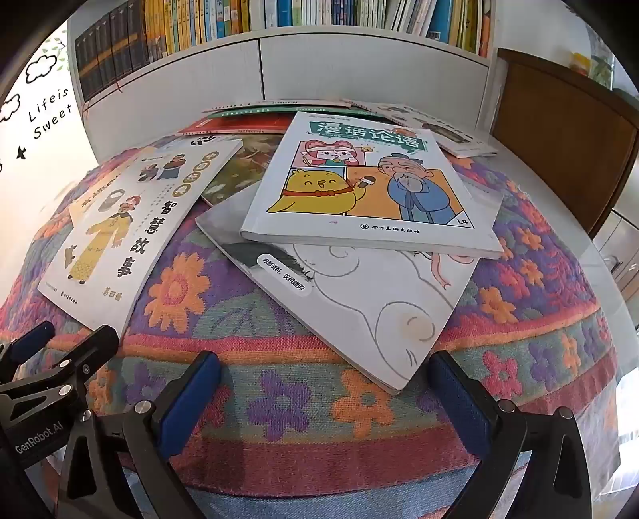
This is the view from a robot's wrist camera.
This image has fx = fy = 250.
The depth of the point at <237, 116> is 28 cm.
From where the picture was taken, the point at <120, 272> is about 14 cm away.
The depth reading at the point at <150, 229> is 16 cm.
